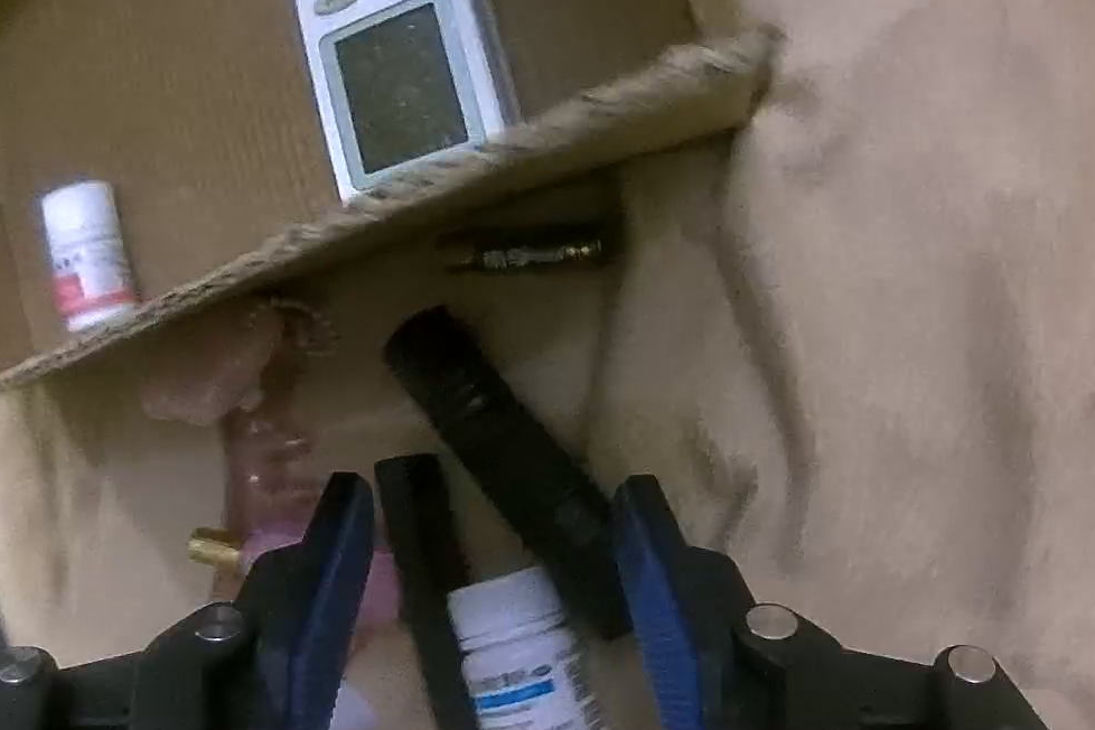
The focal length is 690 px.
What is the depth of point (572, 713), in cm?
13.1
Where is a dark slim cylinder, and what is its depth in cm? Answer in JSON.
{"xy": [532, 251], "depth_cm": 15.4}
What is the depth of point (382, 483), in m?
0.164
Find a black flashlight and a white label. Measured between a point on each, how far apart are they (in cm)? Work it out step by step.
Black flashlight: at (499, 427), depth: about 15.4 cm
White label: at (523, 675), depth: about 13.4 cm
Gap across the image: about 5.2 cm
Depth gap = 15.4 - 13.4 = 2.0 cm
Total distance = sqrt(gap across the image^2 + depth gap^2) = sqrt(5.2^2 + 2.0^2) = 5.6 cm
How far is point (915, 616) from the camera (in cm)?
11.3
